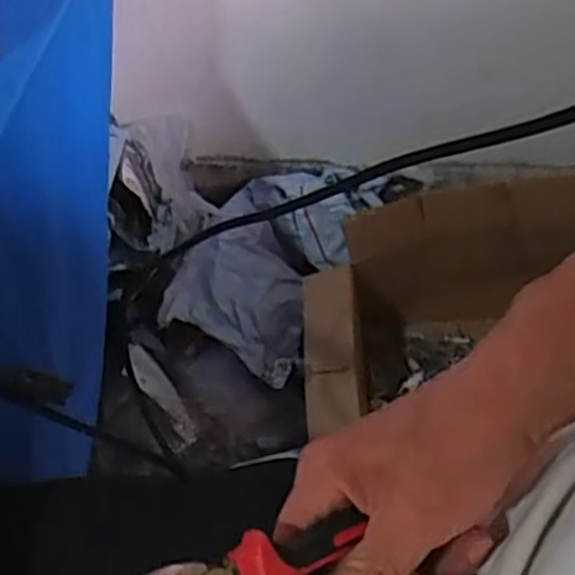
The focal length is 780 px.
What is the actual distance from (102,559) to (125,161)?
55.8 centimetres

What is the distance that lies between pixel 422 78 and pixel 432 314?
0.314 meters

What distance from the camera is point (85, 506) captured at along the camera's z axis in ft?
1.817

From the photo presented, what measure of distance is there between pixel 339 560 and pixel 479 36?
0.785 m

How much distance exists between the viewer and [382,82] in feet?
3.505

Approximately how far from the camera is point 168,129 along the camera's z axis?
0.982 m

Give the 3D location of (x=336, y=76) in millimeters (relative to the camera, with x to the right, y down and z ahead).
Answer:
(61, -281, 1051)

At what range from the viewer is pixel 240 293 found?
3.404ft

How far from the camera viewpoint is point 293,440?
3.465 ft

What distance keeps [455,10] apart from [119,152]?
432mm

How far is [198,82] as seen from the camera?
1.022 m

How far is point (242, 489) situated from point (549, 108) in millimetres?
690

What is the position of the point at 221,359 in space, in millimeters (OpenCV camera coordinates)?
(-91, 95, 1040)

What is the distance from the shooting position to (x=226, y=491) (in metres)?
0.580

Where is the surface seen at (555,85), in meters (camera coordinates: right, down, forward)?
(0.327, -0.251, 1.014)

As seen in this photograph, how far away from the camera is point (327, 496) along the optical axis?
32.6 cm

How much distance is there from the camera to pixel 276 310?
105.1 cm

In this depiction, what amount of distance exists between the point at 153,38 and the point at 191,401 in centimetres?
46.1
